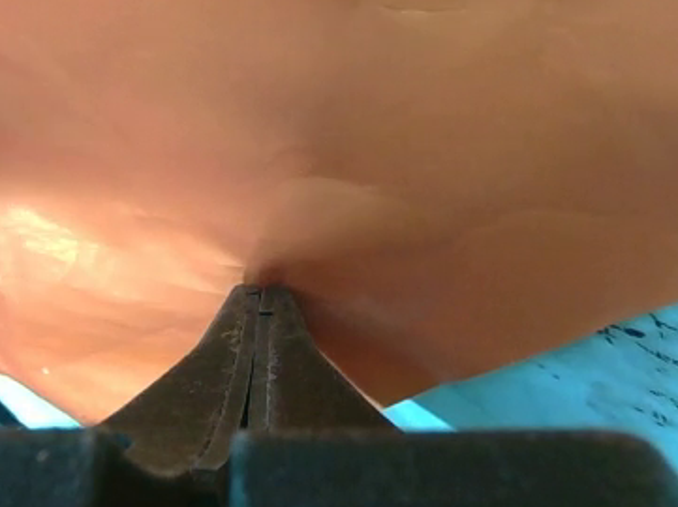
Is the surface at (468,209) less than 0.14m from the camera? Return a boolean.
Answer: True
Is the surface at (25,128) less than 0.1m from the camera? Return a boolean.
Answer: False
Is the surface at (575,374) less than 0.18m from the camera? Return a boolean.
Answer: True
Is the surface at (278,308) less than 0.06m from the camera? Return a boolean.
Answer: False
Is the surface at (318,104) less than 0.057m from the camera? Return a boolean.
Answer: False
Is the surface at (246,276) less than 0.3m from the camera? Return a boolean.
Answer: True
